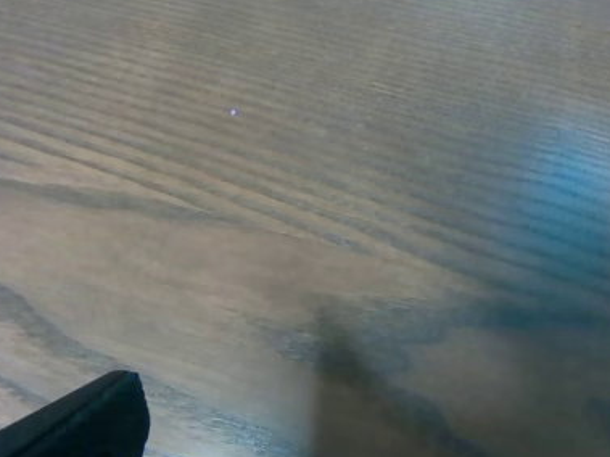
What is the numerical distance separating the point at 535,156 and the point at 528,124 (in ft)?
0.054

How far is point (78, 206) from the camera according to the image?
232mm

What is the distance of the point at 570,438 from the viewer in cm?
16.3

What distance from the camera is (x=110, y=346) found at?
0.204 metres

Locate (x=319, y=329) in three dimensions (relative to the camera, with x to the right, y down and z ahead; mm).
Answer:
(6, 37, 194)

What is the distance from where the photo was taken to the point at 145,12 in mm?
276

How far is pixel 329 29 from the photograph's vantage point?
0.254 meters

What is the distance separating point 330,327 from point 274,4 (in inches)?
6.65

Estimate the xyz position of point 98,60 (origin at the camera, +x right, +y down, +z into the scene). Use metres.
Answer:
(-0.098, -0.082, 0.266)

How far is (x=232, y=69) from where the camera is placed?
9.92 inches

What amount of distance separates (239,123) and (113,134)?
5.6 cm

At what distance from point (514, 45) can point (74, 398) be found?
9.01 inches

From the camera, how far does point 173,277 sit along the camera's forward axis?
0.212 m

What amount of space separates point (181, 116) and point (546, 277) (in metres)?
0.171

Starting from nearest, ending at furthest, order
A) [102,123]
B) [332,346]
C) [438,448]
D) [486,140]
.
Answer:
[438,448], [332,346], [486,140], [102,123]

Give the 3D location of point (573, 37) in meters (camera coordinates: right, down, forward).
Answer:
(0.128, -0.091, 0.231)

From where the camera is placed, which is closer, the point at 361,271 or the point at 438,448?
the point at 438,448

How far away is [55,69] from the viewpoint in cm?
26.7

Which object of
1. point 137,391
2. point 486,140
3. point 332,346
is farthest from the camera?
point 486,140

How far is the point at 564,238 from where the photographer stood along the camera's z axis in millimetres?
191

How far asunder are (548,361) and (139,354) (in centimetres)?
14.7

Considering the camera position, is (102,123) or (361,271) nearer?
(361,271)

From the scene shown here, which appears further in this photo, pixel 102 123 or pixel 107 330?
pixel 102 123
